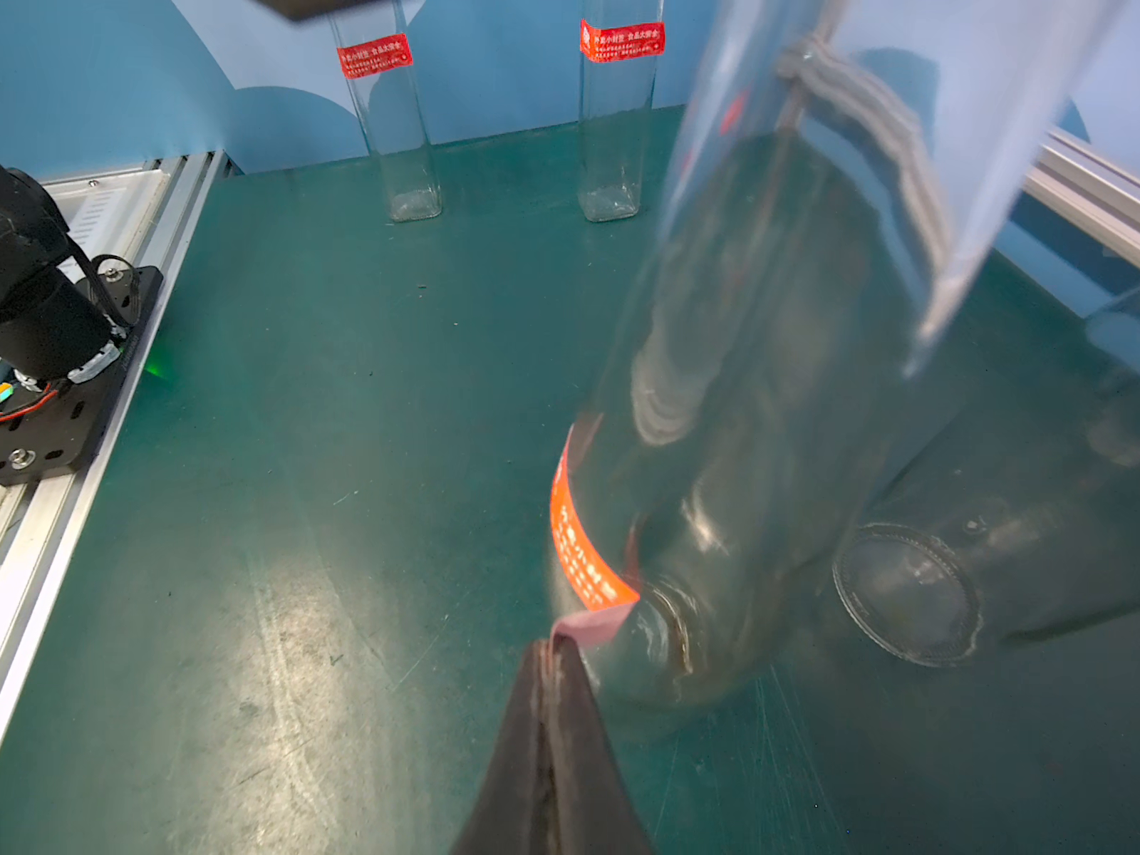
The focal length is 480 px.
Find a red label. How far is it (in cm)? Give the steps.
Position in the image: (626, 43)
Endpoints: (581, 40), (665, 43)
Apparent size = sqrt((665 - 581)^2 + (43 - 40)^2) = 84 px
Actual size: about 6.3 cm
Distance from the camera = focal length * actual size / apparent size = 480 * 6.3 / 84 = 36.0 cm
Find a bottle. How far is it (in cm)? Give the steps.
Position in the image: (375, 55)
Endpoints: (359, 120), (419, 106)
Apparent size = sqrt((419 - 359)^2 + (120 - 106)^2) = 62 px
Actual size: about 5.3 cm
Distance from the camera = focal length * actual size / apparent size = 480 * 5.3 / 62 = 41.0 cm
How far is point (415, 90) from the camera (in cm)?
40.9
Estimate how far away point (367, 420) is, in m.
0.348
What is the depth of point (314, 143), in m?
0.603
